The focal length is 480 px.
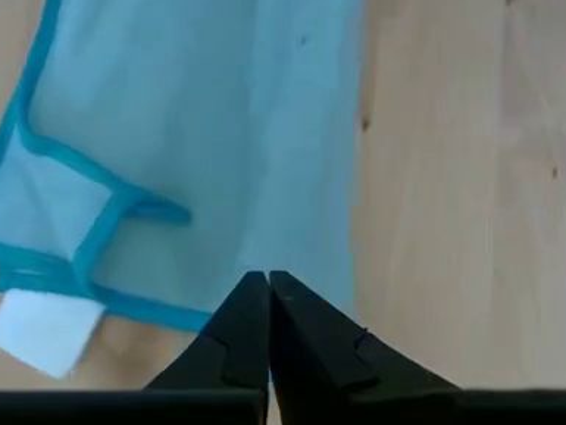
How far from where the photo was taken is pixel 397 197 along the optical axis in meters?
0.183

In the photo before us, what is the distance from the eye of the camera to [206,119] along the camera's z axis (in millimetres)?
180

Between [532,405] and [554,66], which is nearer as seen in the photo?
[532,405]

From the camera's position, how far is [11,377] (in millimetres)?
160

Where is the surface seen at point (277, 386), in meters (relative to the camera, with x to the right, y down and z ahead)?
(-0.001, 0.032, 0.089)

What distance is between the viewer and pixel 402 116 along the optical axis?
0.189 meters

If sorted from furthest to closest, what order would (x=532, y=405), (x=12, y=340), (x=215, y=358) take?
1. (x=12, y=340)
2. (x=215, y=358)
3. (x=532, y=405)

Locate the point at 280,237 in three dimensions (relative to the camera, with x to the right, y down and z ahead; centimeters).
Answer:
(-0.2, 0.9, 17.6)

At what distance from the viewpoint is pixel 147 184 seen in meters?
0.174

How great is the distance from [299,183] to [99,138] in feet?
0.254

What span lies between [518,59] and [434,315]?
10.4cm

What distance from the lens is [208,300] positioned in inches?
6.74

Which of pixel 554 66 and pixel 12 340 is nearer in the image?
pixel 12 340

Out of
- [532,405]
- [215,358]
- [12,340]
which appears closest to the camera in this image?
[532,405]

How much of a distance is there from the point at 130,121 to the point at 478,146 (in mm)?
132

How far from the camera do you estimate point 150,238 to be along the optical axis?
0.564 feet

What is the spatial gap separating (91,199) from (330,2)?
0.122 metres

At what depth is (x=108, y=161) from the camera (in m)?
0.173

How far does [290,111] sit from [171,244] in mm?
68

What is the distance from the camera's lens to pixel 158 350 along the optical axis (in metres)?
0.167

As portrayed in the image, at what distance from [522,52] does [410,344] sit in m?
0.121

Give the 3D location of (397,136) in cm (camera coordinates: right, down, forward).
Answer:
(4.2, -2.9, 18.8)
